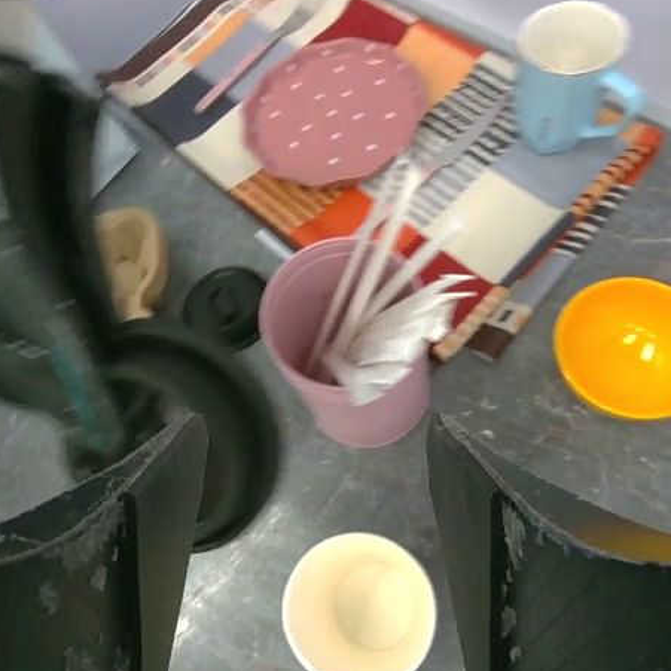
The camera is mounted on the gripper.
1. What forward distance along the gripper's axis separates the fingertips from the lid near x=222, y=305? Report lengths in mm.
305 mm
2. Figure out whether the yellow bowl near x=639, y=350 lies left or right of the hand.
right
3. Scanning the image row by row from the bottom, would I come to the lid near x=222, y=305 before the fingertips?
no
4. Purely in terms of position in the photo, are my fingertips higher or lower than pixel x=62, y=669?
higher
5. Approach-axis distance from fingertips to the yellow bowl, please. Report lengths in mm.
210 mm
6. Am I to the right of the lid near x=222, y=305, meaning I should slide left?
yes
